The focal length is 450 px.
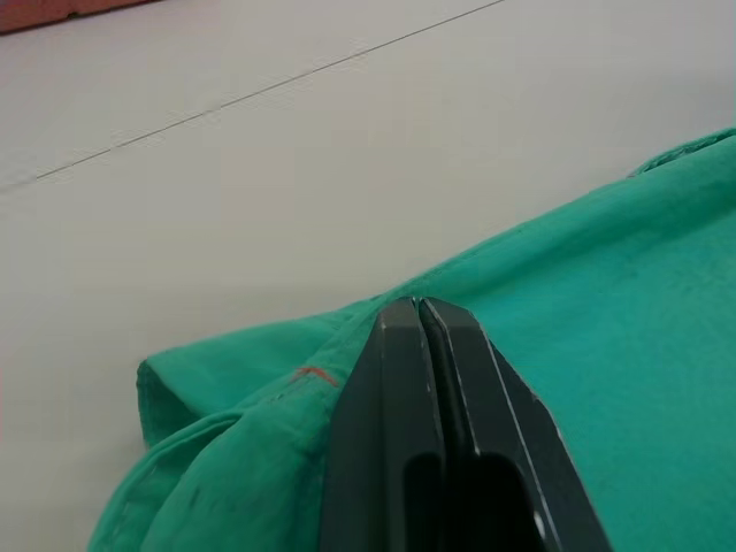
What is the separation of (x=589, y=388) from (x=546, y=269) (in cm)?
3.1

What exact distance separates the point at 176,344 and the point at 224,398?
0.025m

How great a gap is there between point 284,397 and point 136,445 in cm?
3.7

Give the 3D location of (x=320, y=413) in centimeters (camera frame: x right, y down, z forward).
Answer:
(-0.7, 2.1, 7.2)

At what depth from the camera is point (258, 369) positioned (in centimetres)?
9.8

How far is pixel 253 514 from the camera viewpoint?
6.3cm

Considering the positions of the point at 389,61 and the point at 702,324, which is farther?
the point at 389,61

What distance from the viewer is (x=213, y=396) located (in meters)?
0.092

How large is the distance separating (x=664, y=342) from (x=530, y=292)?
31 millimetres

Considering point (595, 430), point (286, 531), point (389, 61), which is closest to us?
point (286, 531)

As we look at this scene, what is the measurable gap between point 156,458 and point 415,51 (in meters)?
0.247

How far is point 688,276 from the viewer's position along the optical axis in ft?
0.379

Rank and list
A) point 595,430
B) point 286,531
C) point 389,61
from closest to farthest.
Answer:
point 286,531
point 595,430
point 389,61

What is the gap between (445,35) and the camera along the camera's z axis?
0.278 metres

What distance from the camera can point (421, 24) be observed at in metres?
0.289

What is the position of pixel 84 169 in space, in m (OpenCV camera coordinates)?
(-0.107, -0.041, 0.171)

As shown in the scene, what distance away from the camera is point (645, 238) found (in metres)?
0.122

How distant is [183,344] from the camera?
4.21 inches

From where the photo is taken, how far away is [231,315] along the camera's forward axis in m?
0.116

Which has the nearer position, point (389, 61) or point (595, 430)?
point (595, 430)

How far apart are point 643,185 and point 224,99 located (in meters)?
0.178

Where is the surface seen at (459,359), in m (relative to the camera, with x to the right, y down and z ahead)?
(0.014, 0.012, 0.068)
